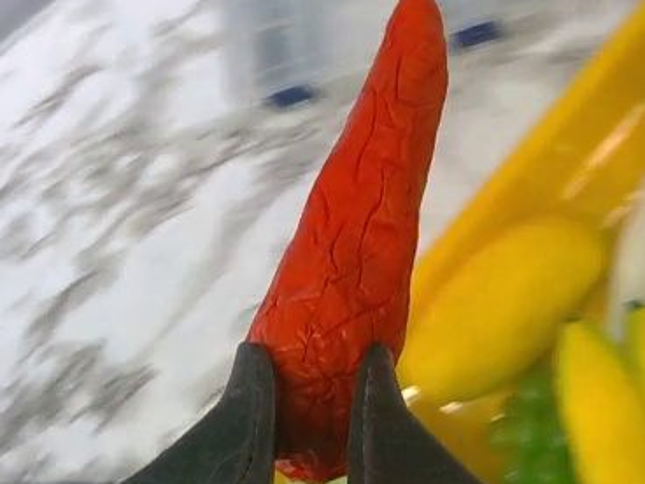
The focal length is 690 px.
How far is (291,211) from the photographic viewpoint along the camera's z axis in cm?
45.3

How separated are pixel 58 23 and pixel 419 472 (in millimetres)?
598

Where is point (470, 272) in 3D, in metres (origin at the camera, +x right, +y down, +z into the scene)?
(0.072, 0.015, 0.332)

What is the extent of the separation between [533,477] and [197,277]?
0.269 meters

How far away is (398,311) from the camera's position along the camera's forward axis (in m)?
0.150

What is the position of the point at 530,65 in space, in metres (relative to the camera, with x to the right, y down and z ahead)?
(0.118, -0.099, 0.388)

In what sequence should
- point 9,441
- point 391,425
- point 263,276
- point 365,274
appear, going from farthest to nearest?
1. point 9,441
2. point 263,276
3. point 365,274
4. point 391,425

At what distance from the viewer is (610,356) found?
26.8cm

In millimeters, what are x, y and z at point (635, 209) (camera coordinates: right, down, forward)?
(148, -15, 320)

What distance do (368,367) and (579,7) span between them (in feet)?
1.061

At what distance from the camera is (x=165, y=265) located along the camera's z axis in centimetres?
50.0

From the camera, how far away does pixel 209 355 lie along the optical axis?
0.472 meters

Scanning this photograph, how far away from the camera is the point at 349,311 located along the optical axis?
5.57 inches

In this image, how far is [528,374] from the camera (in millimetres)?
332

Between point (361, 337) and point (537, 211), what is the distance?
217mm

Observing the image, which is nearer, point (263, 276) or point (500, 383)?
point (500, 383)

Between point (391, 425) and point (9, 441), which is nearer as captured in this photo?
point (391, 425)

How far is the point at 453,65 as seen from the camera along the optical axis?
41.1 centimetres

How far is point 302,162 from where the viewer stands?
45.4 centimetres

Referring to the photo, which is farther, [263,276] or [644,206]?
[263,276]

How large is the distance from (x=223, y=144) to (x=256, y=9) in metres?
0.097

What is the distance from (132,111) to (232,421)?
472 millimetres

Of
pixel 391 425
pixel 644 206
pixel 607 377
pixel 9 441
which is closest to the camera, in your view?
pixel 391 425
